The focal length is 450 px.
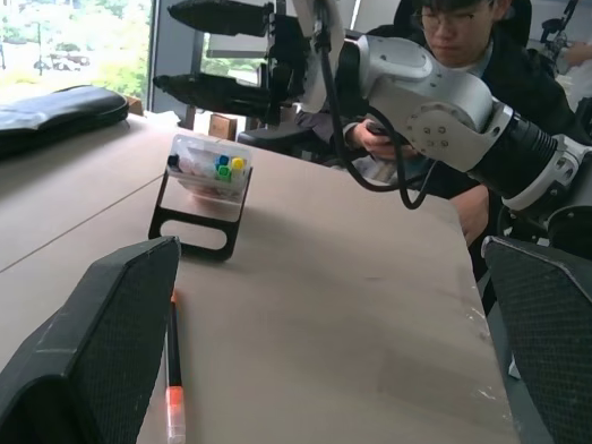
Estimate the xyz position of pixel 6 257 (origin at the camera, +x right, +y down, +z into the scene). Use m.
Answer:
(-0.218, 0.027, 0.327)

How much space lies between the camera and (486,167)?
328 mm

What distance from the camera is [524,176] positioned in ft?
1.056

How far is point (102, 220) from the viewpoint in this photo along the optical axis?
15.73 inches

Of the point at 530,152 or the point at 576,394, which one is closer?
the point at 576,394

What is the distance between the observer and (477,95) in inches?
12.43

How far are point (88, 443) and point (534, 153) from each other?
0.332m

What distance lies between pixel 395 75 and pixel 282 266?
0.587ft

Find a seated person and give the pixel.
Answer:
(478,19)

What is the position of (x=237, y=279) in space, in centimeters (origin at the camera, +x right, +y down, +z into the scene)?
(-4.7, 4.6, 35.7)

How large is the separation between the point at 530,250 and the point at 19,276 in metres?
0.331

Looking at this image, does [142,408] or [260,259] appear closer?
[142,408]

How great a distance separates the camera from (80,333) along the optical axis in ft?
0.198

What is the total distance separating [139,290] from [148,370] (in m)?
0.015

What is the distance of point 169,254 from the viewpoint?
97 mm

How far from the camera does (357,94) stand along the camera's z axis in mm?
323

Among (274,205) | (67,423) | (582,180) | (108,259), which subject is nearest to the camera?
(67,423)

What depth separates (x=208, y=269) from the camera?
36.2 centimetres
